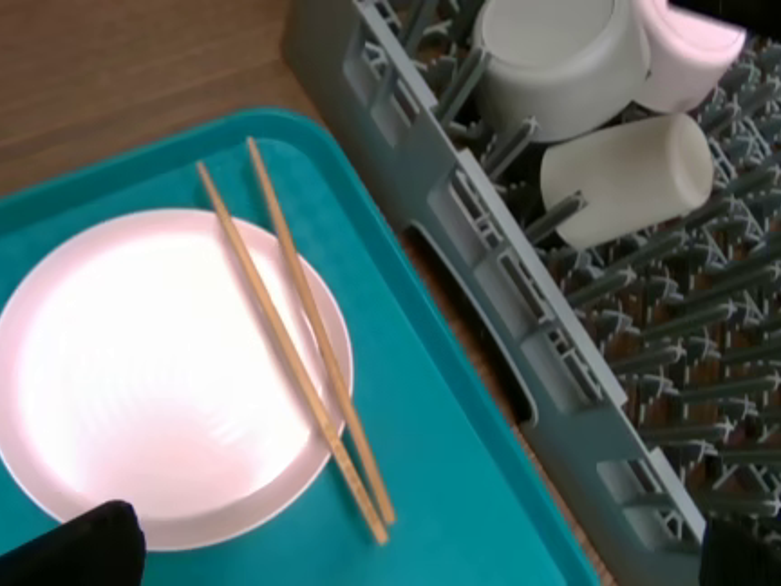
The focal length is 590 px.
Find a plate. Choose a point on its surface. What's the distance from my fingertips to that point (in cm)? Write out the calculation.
Where the fingertips would meet: pixel (419, 534), depth: about 9.5 cm
Plate: pixel (154, 378), depth: about 32.9 cm
Forward = object depth - fingertip depth = 32.9 - 9.5 = 23.4 cm
Right of the fingertips: about -15.1 cm
Down from the fingertips: about -0.4 cm
Straight-line distance = sqrt(forward^2 + right^2 + down^2) = sqrt(23.4^2 + (-15.1)^2 + (-0.4)^2) = 27.9 cm
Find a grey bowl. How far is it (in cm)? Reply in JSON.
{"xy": [557, 53], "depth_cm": 34.4}
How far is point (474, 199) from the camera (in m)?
0.325
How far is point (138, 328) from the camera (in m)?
0.332
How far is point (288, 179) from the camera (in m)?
0.385
